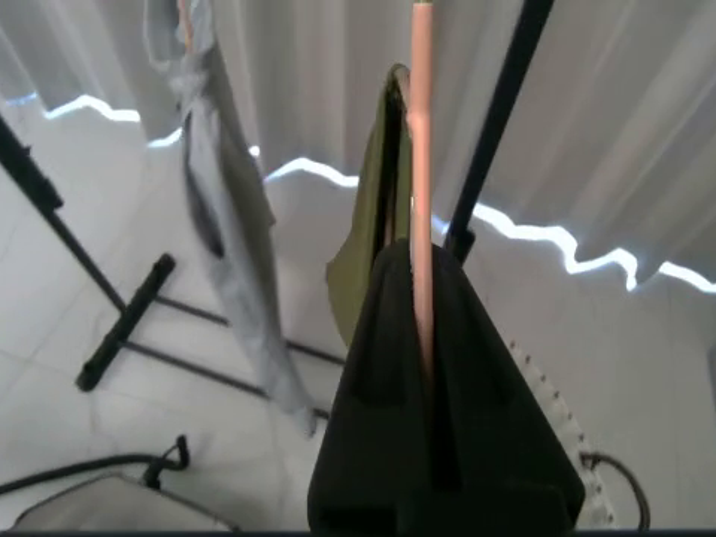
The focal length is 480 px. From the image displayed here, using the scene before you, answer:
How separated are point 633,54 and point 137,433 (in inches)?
55.30

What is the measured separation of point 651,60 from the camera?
3.277ft

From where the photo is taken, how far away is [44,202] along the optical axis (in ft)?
2.93

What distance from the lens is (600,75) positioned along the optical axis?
1063mm

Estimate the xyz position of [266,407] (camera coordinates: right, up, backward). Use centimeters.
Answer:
(-22.8, -34.9, -121.8)

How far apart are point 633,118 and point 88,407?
148.1 cm

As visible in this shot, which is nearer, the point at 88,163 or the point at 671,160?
the point at 671,160

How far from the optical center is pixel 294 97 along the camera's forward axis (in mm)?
1396

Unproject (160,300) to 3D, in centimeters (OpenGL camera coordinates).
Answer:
(-54.2, -8.7, -134.5)

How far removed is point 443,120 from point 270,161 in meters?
0.58

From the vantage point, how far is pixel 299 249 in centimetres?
146.6

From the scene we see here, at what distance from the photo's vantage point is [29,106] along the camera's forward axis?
170.1cm

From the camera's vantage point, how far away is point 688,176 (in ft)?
3.94

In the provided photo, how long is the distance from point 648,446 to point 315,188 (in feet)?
3.98

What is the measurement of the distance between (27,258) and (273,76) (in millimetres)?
864

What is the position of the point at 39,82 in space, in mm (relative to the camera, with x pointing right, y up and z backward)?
(-1046, 612, -1605)

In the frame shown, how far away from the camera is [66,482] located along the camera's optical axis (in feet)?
3.53

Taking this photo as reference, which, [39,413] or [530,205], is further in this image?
[530,205]

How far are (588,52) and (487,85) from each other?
23.0 cm

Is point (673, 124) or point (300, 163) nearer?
point (673, 124)

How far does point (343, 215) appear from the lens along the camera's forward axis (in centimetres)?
153.0
